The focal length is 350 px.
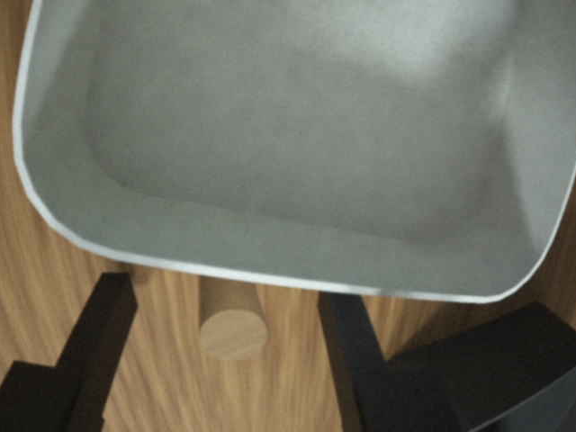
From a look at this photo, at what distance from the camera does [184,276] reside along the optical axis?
13.4 cm

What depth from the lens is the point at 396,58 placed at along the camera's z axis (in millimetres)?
121

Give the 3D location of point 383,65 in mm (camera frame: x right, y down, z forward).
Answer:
(37, -56, 121)

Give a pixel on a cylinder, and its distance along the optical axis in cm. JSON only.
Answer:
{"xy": [229, 318], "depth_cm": 10.5}

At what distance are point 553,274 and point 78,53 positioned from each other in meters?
0.291

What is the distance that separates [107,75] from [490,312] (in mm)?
235

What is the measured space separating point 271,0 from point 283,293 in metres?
0.115

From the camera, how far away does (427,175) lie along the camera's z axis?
0.463 feet

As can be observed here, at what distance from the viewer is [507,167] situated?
137 millimetres

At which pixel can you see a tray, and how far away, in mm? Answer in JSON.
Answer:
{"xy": [310, 137], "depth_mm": 124}

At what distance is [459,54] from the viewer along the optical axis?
0.413 feet

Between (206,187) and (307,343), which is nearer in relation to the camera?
(206,187)

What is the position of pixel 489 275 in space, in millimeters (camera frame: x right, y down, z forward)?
(81, 23, 123)

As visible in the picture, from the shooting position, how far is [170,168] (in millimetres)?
116

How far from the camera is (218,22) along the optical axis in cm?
10.3

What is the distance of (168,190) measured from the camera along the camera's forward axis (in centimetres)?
11.8

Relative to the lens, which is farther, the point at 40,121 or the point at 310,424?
the point at 310,424

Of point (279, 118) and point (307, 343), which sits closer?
point (279, 118)

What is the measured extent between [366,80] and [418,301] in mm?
111
